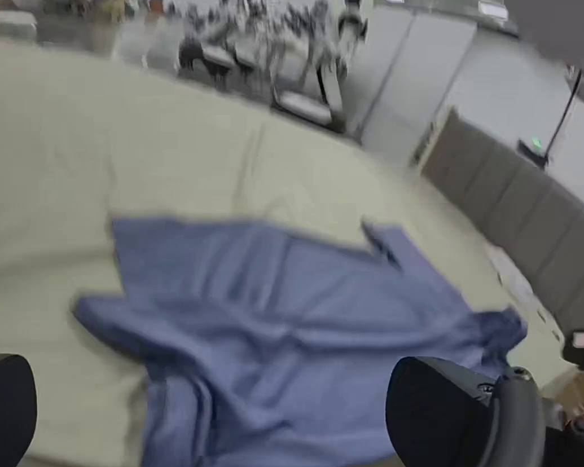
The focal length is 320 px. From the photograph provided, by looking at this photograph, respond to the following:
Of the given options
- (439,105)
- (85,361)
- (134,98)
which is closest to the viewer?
(85,361)

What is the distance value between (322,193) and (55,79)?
709 millimetres

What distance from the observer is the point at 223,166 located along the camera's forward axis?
593 millimetres

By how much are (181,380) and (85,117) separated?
0.516 meters

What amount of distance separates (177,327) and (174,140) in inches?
17.20

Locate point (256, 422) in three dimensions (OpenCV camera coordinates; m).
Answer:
(-0.020, 0.146, 0.220)

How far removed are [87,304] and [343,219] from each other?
0.539 m

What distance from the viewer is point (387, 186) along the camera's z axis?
1151 millimetres

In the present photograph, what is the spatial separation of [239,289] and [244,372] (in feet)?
0.338

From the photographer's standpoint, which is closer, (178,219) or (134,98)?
(178,219)

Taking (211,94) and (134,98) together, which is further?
(211,94)

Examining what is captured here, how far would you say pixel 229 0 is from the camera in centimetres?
312.0

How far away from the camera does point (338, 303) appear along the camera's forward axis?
1.377 feet

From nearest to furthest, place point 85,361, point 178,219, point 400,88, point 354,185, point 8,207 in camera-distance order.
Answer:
1. point 85,361
2. point 8,207
3. point 178,219
4. point 354,185
5. point 400,88

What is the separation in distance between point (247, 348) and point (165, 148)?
409 mm

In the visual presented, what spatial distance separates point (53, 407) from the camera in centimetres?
15.6

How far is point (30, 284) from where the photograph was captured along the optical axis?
20.9 cm

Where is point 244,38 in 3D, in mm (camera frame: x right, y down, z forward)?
(-666, -3295, 4709)

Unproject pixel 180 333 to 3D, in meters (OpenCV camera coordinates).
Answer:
(-0.090, 0.086, 0.252)

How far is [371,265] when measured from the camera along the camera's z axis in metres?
0.556

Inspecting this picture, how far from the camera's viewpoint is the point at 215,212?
1.475 feet

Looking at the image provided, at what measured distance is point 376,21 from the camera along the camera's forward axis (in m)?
3.769

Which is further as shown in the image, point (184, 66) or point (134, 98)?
point (184, 66)
